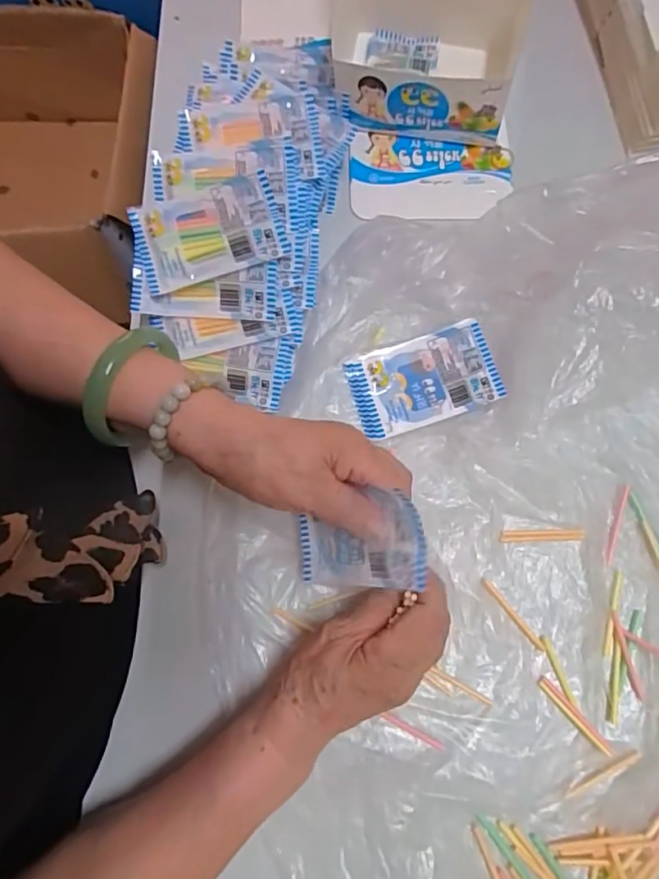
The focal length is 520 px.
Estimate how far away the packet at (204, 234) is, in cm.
37.2
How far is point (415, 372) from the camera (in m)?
0.403
